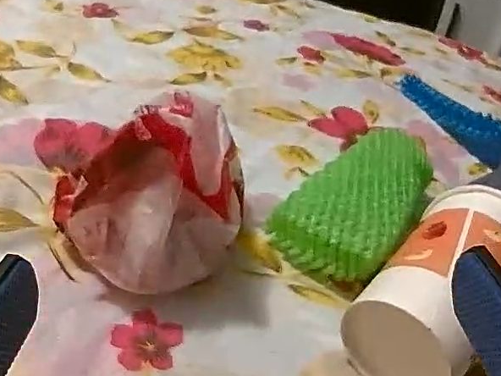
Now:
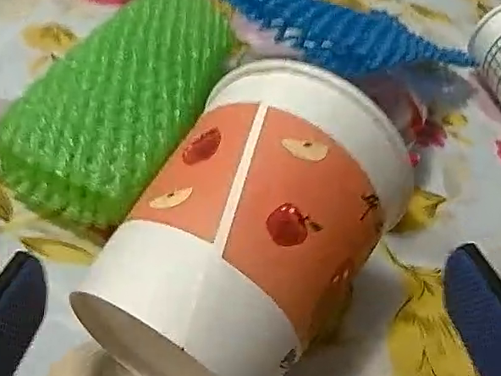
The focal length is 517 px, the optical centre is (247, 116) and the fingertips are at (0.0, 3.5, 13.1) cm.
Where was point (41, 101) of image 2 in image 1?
[314, 196]
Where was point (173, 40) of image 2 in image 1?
[398, 168]
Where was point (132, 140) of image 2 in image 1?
[379, 227]
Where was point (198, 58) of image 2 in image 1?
[413, 183]
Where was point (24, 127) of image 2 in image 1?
[304, 211]
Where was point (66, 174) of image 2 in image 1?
[338, 242]
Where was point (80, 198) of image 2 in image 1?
[338, 260]
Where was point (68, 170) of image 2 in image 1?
[340, 240]
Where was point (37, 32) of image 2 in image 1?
[285, 150]
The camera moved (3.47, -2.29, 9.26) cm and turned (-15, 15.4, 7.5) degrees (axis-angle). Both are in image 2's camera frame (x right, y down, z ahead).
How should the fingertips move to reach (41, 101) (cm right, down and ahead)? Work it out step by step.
Same point in image 1: (314, 196)
Lens distortion: too large to triangulate
Depth by eye ≈ 16.7 cm
Right of the camera ≈ -7.1 cm
Down from the camera ≈ -0.5 cm
Offset = (right, down, depth) - fingertips = (-7.1, -0.5, 16.7) - (0.0, 3.5, 13.1) = (-7.1, -4.0, 3.6) cm
Is that point where the fingertips would close? no
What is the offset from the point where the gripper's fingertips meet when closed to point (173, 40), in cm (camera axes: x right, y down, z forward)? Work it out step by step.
Same point in image 1: (398, 168)
Lens distortion: too large to triangulate
Depth by eye ≈ 20.4 cm
Right of the camera = (x - centre x) * depth / focal length = (173 - 247) * 20.4 / 517 = -2.9 cm
Down from the camera = (y - centre y) * depth / focal length = (40 - 116) * 20.4 / 517 = -3.0 cm
Offset = (right, down, depth) - fingertips = (-2.9, -3.0, 20.4) - (0.0, 3.5, 13.1) = (-2.9, -6.5, 7.3) cm
Is that point where the fingertips would close? no
